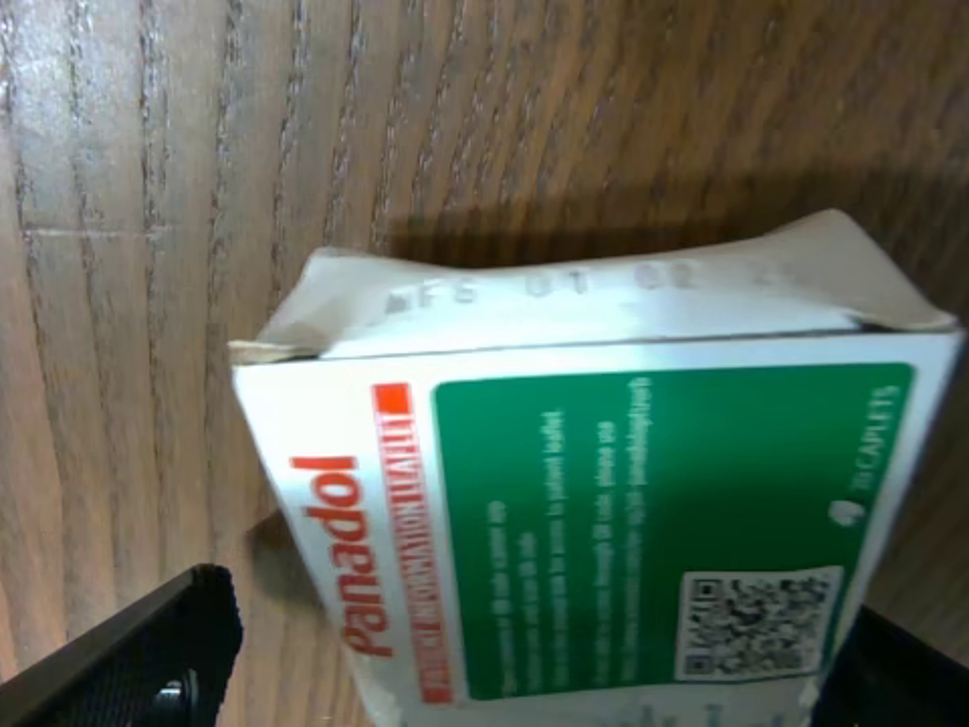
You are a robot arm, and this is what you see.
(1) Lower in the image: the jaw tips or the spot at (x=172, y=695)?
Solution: In the image, the spot at (x=172, y=695) appears lower than the jaw tips.
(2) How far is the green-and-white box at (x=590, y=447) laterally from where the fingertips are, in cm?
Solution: Approximately 1.0 cm to the right.
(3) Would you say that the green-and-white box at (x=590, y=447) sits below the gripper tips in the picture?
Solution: No.
